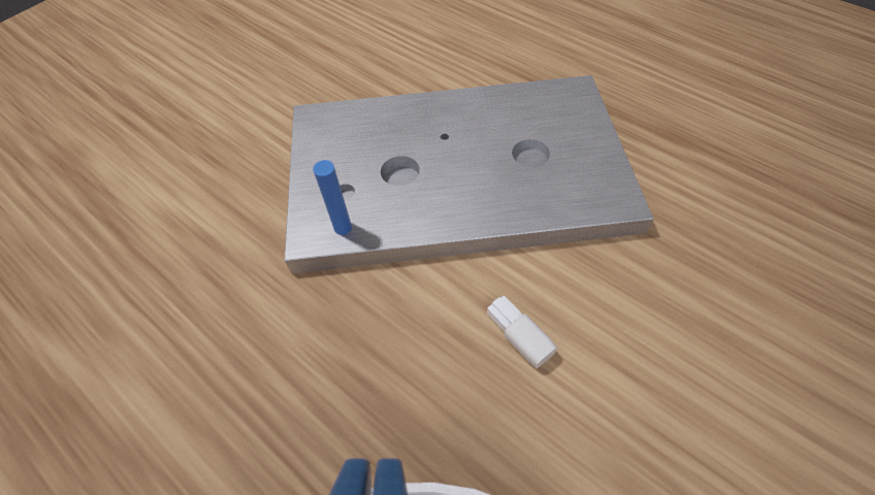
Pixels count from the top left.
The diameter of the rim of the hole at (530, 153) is 23 mm.
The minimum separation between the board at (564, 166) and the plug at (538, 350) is 34 mm.
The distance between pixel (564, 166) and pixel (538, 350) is 119 mm.
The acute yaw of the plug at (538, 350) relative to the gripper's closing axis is 52°.
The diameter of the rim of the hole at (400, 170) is 24 mm.
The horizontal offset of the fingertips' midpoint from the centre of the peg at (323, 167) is 154 mm.
